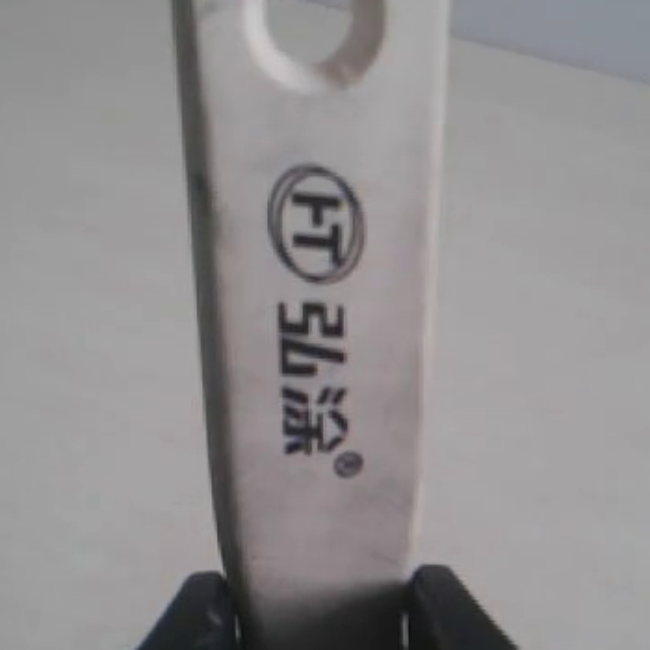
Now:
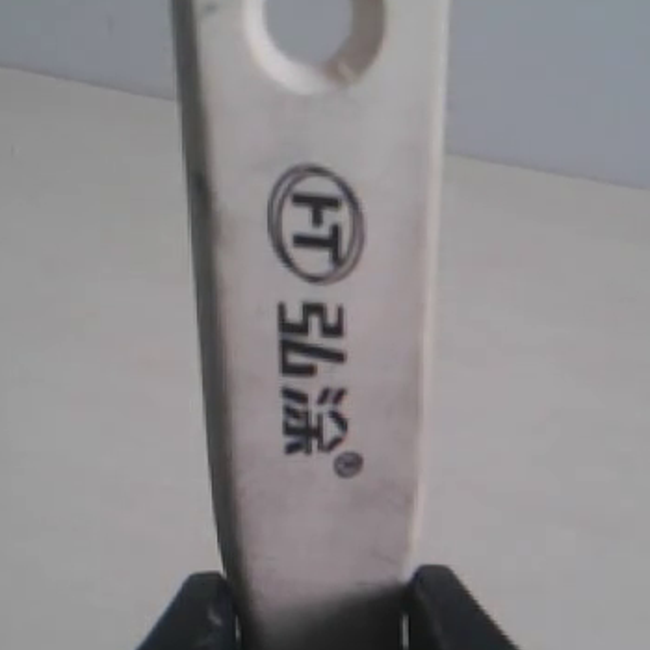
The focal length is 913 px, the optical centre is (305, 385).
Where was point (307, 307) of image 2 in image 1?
moved
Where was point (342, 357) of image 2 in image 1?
moved
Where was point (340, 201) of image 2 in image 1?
moved
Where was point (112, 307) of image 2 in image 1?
[48, 166]
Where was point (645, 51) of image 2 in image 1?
out of view
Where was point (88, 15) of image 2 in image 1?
out of view
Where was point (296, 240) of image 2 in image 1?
moved
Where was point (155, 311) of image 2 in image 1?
[95, 173]
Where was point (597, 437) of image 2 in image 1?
[552, 324]
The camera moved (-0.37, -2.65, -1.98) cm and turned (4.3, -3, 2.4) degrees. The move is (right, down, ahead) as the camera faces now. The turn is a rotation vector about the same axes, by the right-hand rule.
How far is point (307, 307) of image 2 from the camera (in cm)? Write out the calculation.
Same point in image 1: it moved, so can't triangulate
Depth by eye ≈ 9.1 cm
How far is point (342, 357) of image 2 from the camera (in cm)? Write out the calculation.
Same point in image 1: it moved, so can't triangulate
Depth by eye ≈ 9.4 cm
